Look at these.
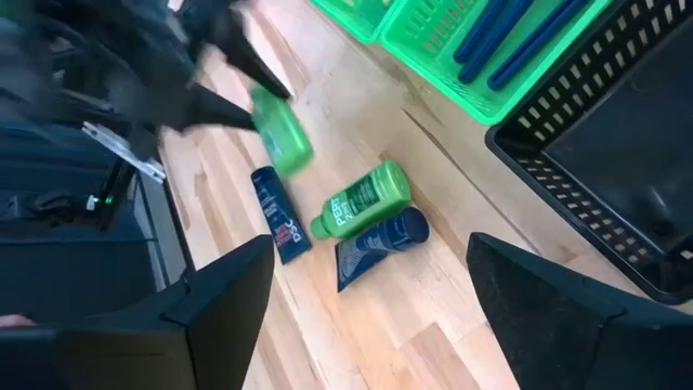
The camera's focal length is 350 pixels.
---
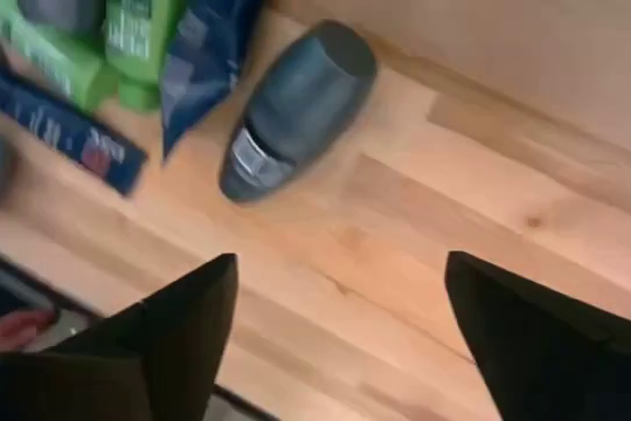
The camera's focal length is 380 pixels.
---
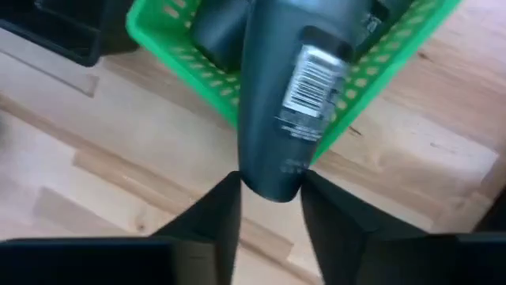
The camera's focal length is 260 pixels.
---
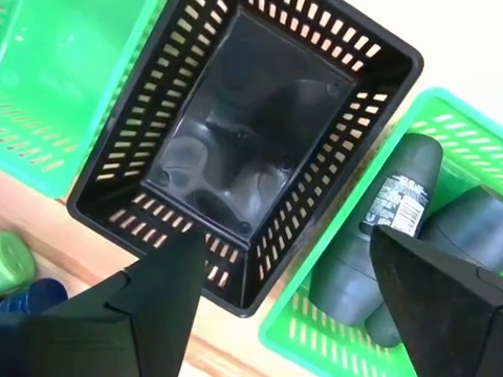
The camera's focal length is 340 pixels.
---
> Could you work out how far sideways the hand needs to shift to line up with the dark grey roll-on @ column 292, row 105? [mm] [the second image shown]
left: 19 millimeters
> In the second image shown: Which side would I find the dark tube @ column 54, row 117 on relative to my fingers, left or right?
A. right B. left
B
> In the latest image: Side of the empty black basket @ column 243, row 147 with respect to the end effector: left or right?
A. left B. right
A
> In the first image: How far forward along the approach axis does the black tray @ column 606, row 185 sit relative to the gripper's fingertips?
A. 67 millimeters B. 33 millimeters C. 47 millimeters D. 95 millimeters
D
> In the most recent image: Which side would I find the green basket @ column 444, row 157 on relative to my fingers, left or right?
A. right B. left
A
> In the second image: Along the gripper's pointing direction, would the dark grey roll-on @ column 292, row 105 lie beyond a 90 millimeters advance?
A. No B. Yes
A
